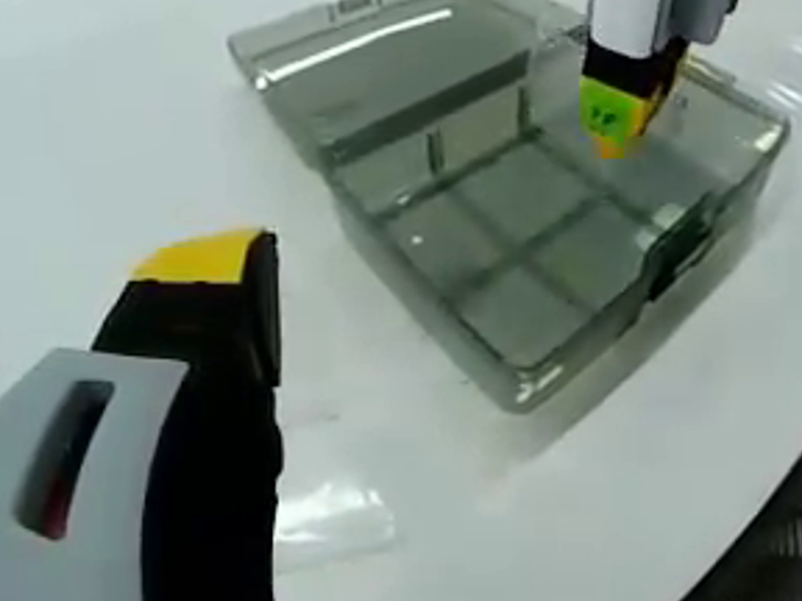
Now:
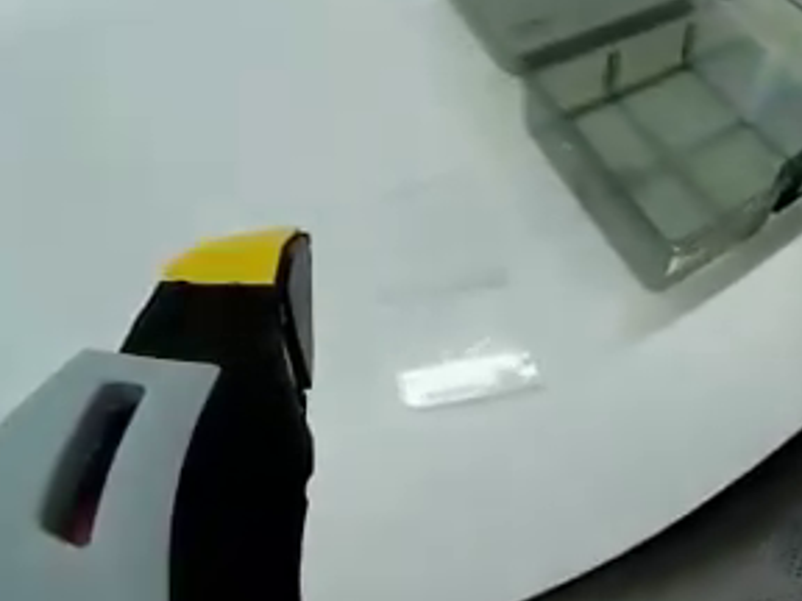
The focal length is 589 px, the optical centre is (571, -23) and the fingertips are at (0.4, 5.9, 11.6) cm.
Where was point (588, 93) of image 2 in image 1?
[408, 185]
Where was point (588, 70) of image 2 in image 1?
[407, 157]
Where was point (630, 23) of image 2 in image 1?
[456, 95]
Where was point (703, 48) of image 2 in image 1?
[543, 114]
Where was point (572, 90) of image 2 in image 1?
[384, 186]
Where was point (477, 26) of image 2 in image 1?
[280, 115]
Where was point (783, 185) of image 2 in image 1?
[655, 269]
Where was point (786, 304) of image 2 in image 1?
[678, 411]
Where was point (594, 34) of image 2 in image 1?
[414, 113]
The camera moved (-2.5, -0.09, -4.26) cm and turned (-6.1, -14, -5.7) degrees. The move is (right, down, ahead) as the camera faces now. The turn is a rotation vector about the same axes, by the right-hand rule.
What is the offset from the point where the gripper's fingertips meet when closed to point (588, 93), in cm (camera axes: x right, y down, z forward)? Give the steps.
Match in image 1: (408, 185)
Lens distortion: too large to triangulate
Depth ~ 30.0 cm
Right of the camera = (x - centre x) * depth / focal length = (588 - 571) * 30.0 / 589 = 0.9 cm
Down from the camera = (y - centre y) * depth / focal length = (93 - (-23)) * 30.0 / 589 = 5.9 cm
Offset = (right, down, depth) - fingertips = (0.9, 5.9, 30.0) - (0.4, 5.9, 11.6) = (0.5, 0.0, 18.4) cm
If I closed now, would that point be between the fingertips? no
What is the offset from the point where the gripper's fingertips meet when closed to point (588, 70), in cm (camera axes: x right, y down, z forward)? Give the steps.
Match in image 1: (407, 157)
Lens distortion: too large to triangulate
Depth ~ 29.4 cm
Right of the camera = (x - centre x) * depth / focal length = (588 - 571) * 29.4 / 589 = 0.8 cm
Down from the camera = (y - centre y) * depth / focal length = (70 - (-23)) * 29.4 / 589 = 4.6 cm
Offset = (right, down, depth) - fingertips = (0.8, 4.6, 29.4) - (0.4, 5.9, 11.6) = (0.4, -1.3, 17.8) cm
If I closed now, would that point be between the fingertips? no
